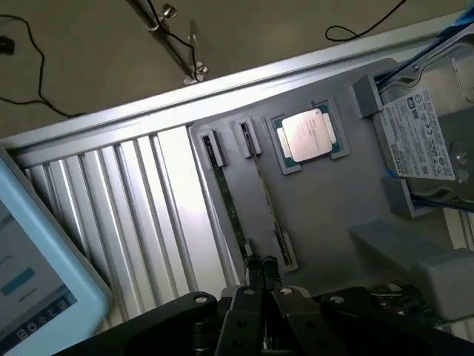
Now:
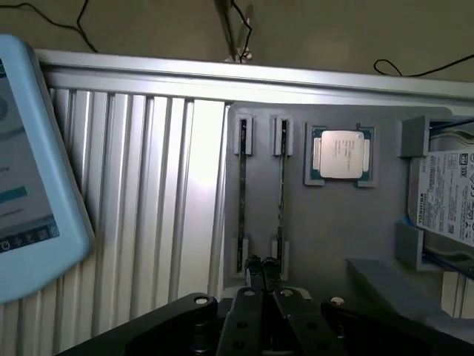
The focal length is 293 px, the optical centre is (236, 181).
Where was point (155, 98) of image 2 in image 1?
[122, 144]
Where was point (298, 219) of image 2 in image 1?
[289, 209]
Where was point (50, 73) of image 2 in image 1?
[21, 156]
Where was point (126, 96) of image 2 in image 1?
[95, 151]
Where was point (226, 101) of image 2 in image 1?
[186, 124]
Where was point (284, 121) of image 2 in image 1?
[242, 124]
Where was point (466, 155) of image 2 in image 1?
[411, 98]
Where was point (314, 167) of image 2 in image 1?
[286, 155]
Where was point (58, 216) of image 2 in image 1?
[69, 283]
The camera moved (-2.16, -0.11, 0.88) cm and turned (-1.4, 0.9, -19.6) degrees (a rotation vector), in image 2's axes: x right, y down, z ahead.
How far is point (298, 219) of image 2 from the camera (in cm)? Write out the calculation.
Same point in image 1: (289, 209)
Lens distortion: small
With the camera's turn undone = (289, 209) rotated by (1.4, -0.9, 19.6) degrees = (273, 217)
Parallax in x = 273 - 298 = -25 px
Pixels from centre = 273 - 236 = 37 px
Depth = (focal length * move right - pixels from centre * move ahead) / parallax = (293 * (-2.16) - 37 * 0.88) / (-25) = (-632.88 - 32.56) / (-25) = -665.44 / (-25) = 26.6 cm
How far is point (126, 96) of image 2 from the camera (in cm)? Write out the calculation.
Same point in image 1: (95, 151)
Lens distortion: small
With the camera's turn undone = (95, 151) rotated by (1.4, -0.9, 19.6) degrees = (108, 97)
Parallax in x = 108 - 126 = -18 px
Pixels from centre = 108 - 236 = -128 px
Depth = (focal length * move right - pixels from centre * move ahead) / parallax = (293 * (-2.16) - (-128) * 0.88) / (-18) = (-632.88 - (-112.64)) / (-18) = -520.24 / (-18) = 28.9 cm
